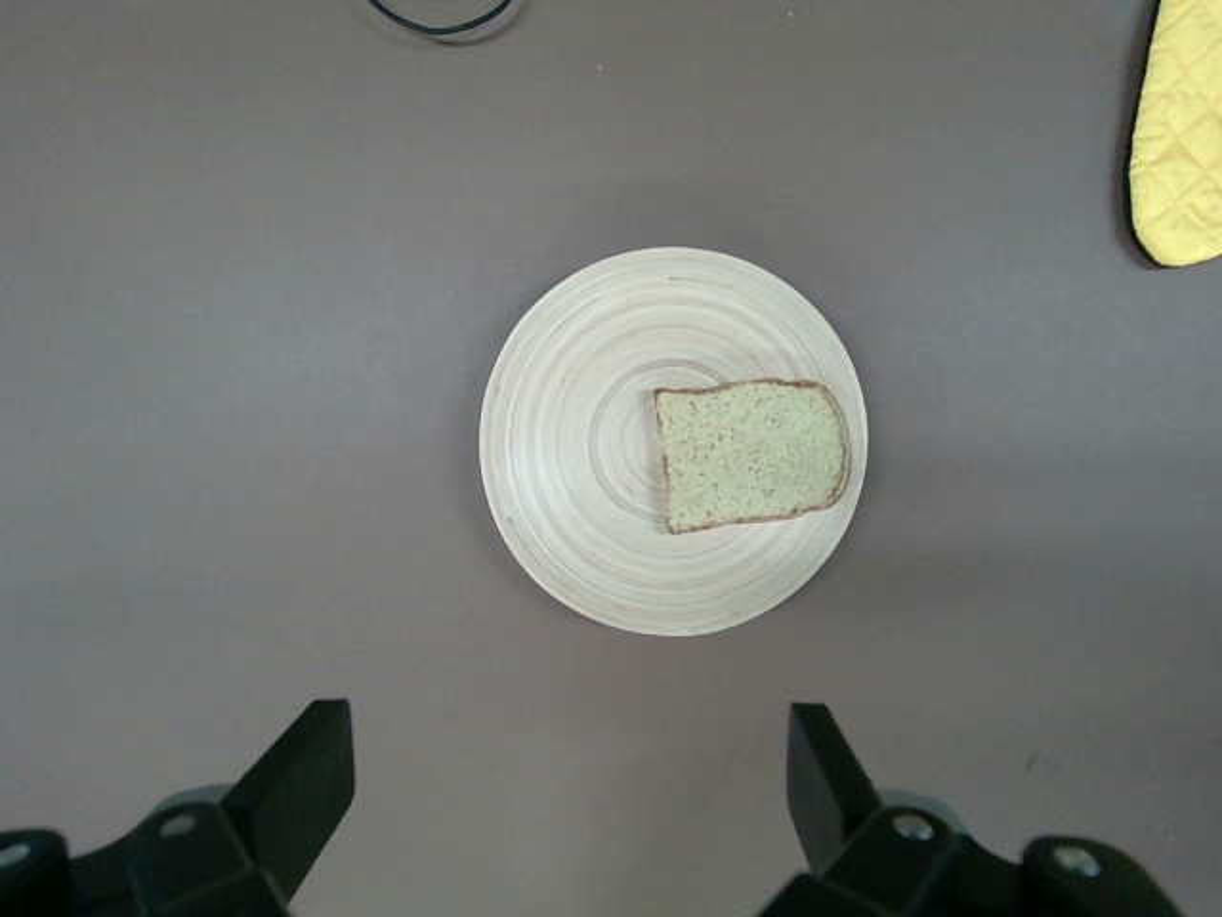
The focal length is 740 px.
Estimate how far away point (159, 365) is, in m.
0.618
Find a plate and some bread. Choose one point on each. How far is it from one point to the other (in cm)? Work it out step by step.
Plate: at (638, 323), depth: about 58.5 cm
Bread: at (753, 449), depth: about 57.4 cm
Offset in the image plane: about 13.3 cm
Depth offset = 58.5 - 57.4 = 1.1 cm
Distance = sqrt(offset in the image plane^2 + depth offset^2) = sqrt(13.3^2 + 1.1^2) = 13.3 cm
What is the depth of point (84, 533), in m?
0.632
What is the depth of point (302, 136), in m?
0.598
